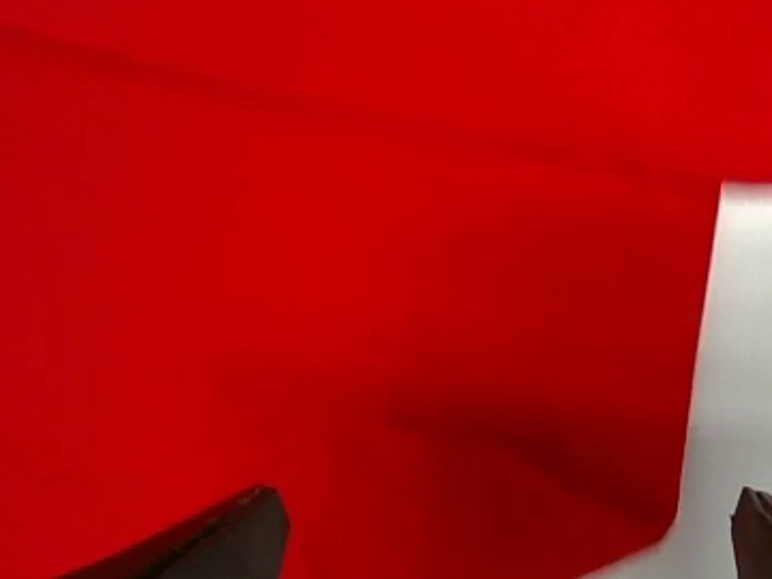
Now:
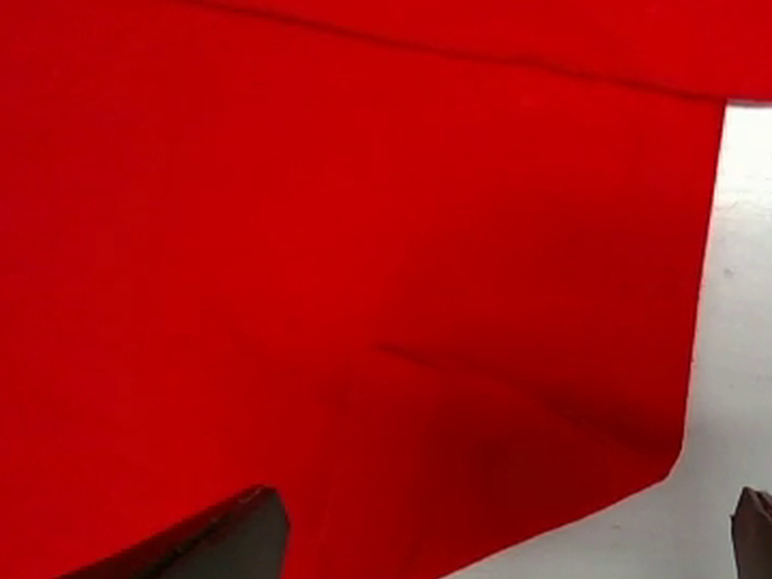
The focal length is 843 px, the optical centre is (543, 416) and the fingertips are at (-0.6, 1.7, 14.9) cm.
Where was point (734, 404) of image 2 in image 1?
[726, 471]
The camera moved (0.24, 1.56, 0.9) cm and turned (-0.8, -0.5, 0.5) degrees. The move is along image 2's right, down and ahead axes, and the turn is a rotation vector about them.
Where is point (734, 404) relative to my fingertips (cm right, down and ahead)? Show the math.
Same point in image 1: (726, 471)
Lens distortion: small
With the camera's turn undone = (726, 471) rotated by (0.8, 0.5, -0.5) degrees = (734, 458)
Parallax in y = 458 - 404 = 54 px
Pixels from centre = 458 - 416 = 42 px
Depth = (focal length · move down - pixels from centre · move ahead) / parallax = (843 · 1.56 - 42 · 0.9) / 54 = (1315.08 - 37.8) / 54 = 1277.28 / 54 = 23.7 cm
Right of the camera = (x - centre x) · depth / focal length = (734 - 543) · 23.7 / 843 = 5.4 cm
Down from the camera = (y - centre y) · depth / focal length = (404 - 416) · 23.7 / 843 = -0.3 cm
Offset = (right, down, depth) - fingertips = (5.4, -0.3, 23.7) - (-0.6, 1.7, 14.9) = (6.0, -2.0, 8.8) cm
If I closed now, would that point be between the fingertips? no
